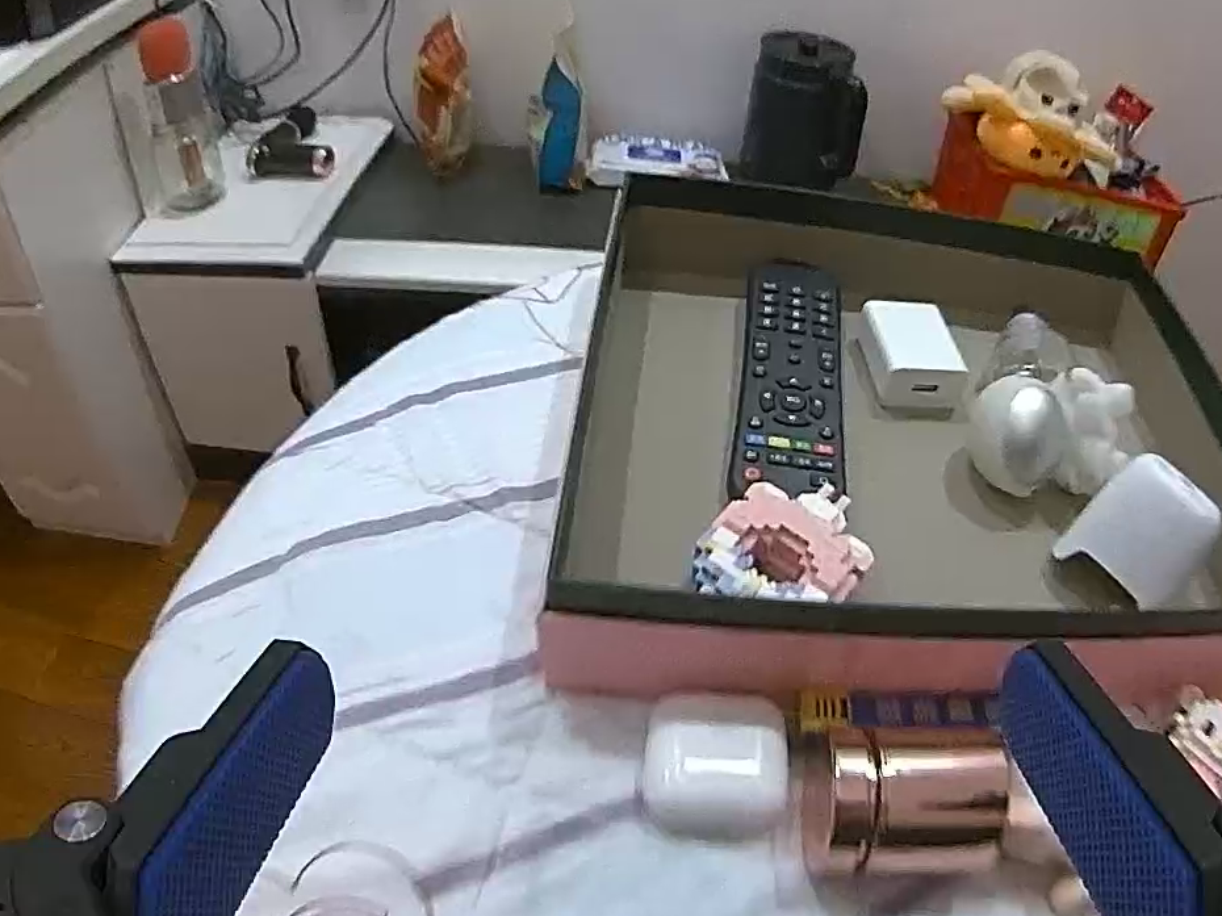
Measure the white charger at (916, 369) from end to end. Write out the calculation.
Physical size ≈ 5.7 cm
Endpoints: (891, 301), (933, 416)
Apparent size = sqrt((933 - 891)^2 + (416 - 301)^2) = 122 px
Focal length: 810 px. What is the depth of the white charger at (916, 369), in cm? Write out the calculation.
Distance = focal length * physical size / apparent size = 810 * 5.7 / 122 = 37.8 cm
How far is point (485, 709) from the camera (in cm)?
23.9
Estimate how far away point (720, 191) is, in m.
0.381
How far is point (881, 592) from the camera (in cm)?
28.1
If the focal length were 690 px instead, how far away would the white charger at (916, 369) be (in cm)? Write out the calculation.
Distance = focal length * physical size / apparent size = 690 * 5.7 / 122 = 32.2 cm
